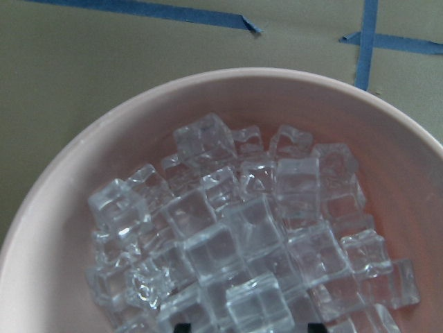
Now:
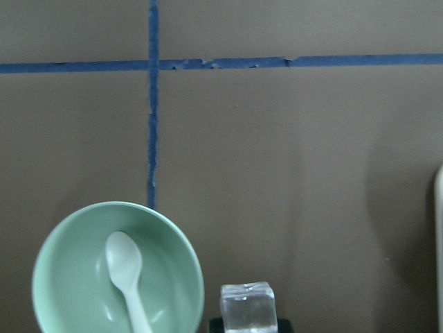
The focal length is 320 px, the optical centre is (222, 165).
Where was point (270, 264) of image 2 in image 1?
out of view
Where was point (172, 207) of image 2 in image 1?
out of view
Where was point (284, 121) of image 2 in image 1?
out of view
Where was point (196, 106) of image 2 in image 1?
out of view
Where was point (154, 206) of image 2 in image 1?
out of view
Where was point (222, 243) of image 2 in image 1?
out of view
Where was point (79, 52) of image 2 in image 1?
out of view
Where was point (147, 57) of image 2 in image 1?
out of view
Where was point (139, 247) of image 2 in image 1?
out of view
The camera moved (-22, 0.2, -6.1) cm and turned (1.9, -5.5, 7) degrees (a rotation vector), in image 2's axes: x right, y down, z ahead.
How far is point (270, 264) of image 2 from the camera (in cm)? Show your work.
Same point in image 1: out of view, so can't triangulate
Depth ~ 29.5 cm
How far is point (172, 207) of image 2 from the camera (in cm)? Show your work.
Same point in image 1: out of view, so can't triangulate
Depth ~ 30.5 cm
